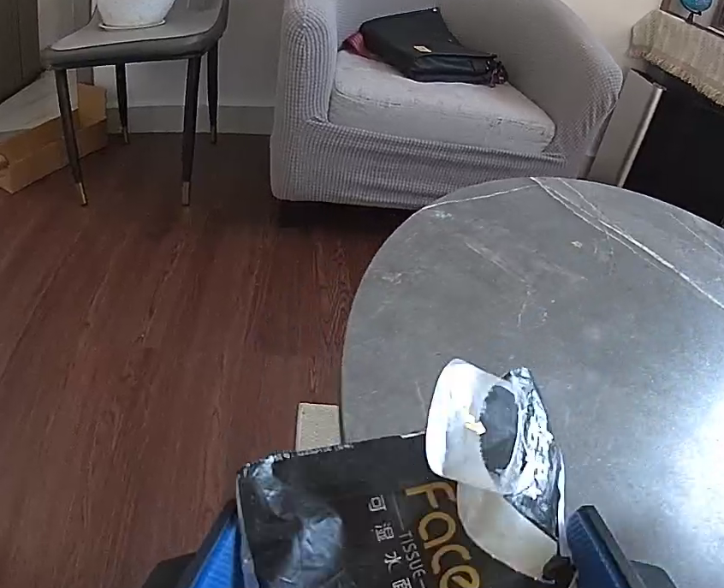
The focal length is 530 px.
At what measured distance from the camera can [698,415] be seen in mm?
217

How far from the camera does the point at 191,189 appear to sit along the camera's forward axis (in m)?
1.340

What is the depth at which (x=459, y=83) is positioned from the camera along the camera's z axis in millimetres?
1133

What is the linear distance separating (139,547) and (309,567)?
0.664 m

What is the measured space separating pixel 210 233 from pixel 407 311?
3.373 feet

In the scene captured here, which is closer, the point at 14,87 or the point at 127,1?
the point at 127,1

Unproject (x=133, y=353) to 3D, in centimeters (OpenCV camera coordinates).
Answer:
(-41.2, 9.6, 88.2)

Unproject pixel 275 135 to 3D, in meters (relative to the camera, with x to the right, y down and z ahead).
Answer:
(-0.184, -0.335, 1.063)

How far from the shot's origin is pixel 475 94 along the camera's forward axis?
1095 millimetres

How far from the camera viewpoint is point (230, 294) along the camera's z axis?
3.398 ft

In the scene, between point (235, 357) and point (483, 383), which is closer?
point (483, 383)

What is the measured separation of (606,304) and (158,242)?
107.0 cm

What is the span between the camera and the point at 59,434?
0.732 metres

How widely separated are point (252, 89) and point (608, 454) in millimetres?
1601

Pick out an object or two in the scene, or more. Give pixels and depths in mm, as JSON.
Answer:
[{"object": "crumpled black tissue pack", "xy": [388, 561], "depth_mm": 94}, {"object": "round grey tabletop", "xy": [629, 319], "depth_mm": 268}]

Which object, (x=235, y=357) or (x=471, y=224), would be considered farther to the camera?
(x=235, y=357)

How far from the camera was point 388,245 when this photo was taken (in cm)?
28.6

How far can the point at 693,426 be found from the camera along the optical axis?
0.210 meters
